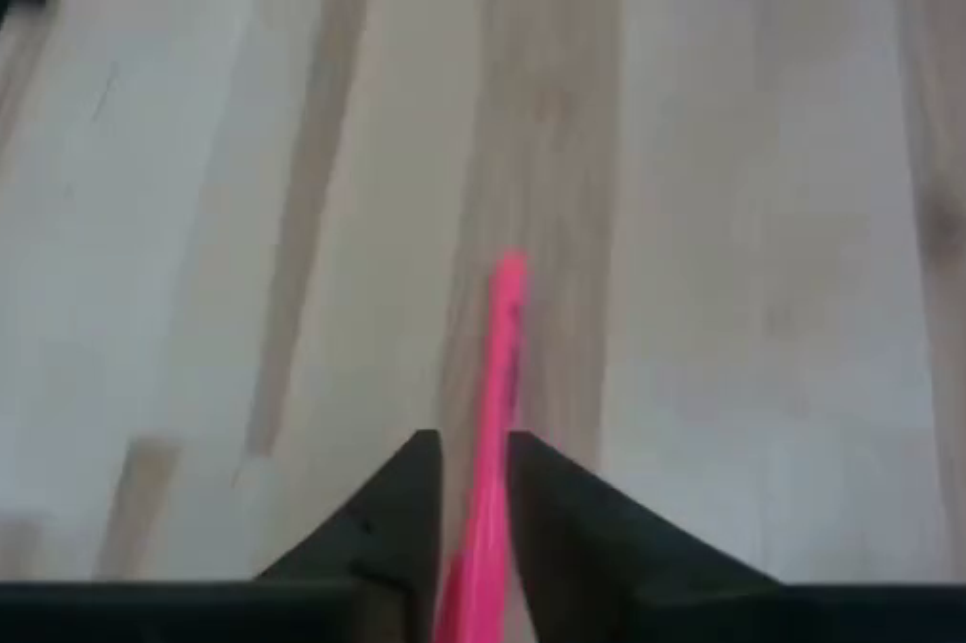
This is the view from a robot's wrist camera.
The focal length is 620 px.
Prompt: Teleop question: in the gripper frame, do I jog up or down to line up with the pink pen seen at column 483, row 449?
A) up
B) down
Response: B) down

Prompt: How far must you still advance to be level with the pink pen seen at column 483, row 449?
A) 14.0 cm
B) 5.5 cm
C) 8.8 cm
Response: B) 5.5 cm

